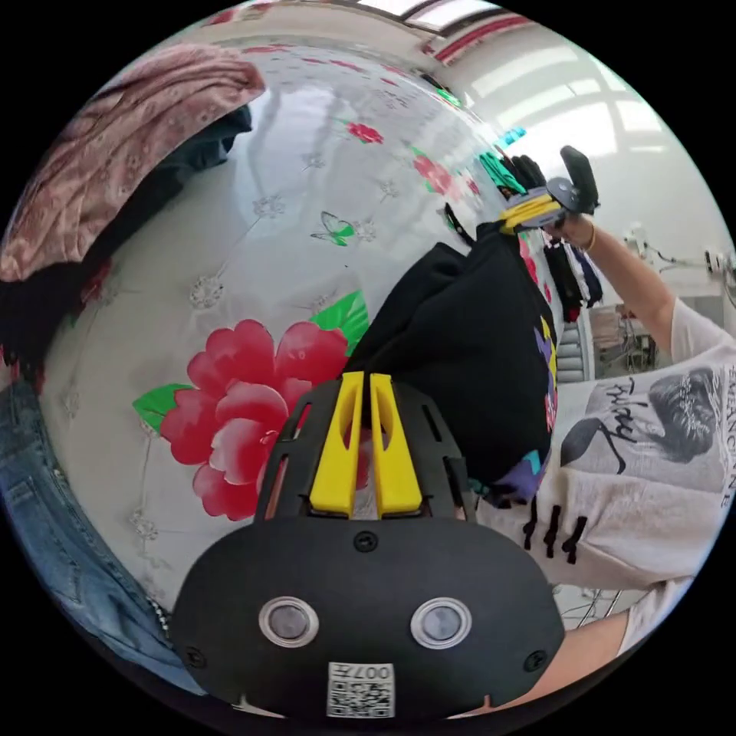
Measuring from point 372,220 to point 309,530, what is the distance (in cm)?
28.8

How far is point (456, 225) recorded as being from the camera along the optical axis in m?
0.30

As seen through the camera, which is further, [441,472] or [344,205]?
[344,205]

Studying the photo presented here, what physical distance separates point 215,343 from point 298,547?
0.533 ft

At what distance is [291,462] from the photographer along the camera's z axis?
0.233 ft

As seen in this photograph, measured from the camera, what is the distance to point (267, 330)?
6.52 inches

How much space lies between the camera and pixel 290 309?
0.576ft

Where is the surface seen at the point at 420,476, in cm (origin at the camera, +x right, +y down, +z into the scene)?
(1.7, 3.5, 6.9)

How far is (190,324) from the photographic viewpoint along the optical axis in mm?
134

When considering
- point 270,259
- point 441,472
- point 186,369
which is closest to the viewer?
point 441,472

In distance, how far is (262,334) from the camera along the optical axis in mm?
164

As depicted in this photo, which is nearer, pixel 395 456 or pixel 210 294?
pixel 395 456

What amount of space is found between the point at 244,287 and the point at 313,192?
14.2 centimetres

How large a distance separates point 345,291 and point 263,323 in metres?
0.08

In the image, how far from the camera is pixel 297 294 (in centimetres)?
17.8

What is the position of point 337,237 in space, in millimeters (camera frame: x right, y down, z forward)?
(-36, -146, 200)

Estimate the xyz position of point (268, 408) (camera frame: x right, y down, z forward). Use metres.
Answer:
(-0.084, 0.027, 0.163)

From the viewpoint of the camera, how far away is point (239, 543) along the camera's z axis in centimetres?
4.1

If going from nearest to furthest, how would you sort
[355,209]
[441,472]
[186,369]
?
[441,472]
[186,369]
[355,209]

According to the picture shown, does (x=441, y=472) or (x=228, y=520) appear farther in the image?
(x=228, y=520)

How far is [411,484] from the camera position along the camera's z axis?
0.07m

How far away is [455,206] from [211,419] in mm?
489

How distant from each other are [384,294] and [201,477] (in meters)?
0.25
